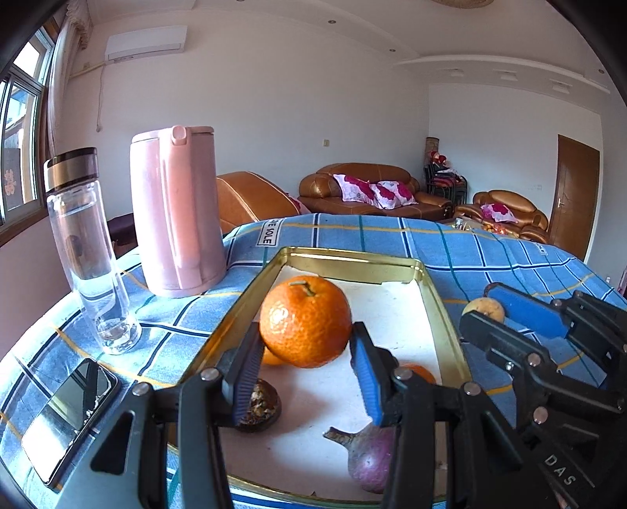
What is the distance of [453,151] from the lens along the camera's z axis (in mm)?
3373

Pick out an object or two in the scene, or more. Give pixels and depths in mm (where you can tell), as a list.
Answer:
- wooden door (574, 196)
- large orange (305, 321): 97 mm
- gold tray (345, 259): 327 mm

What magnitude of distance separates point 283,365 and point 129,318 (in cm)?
18.5

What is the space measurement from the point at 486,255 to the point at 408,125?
13.284 ft

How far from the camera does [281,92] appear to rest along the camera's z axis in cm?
211.7

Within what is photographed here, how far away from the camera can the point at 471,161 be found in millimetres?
3150

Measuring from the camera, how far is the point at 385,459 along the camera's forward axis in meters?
0.09

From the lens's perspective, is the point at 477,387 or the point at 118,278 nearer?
the point at 477,387

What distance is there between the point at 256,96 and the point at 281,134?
1.730ft

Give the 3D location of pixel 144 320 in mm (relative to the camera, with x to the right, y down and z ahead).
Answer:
(-207, 68, 251)

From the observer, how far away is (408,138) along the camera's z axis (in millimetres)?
3394

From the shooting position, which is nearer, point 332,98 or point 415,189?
point 332,98

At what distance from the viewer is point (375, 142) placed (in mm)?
3062

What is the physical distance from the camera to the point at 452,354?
0.540 ft

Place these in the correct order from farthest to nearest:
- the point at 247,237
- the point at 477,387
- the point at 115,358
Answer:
the point at 247,237 → the point at 115,358 → the point at 477,387

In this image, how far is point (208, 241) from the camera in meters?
0.31

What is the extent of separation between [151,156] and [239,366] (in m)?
0.27

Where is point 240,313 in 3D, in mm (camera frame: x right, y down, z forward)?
(-63, 44, 220)
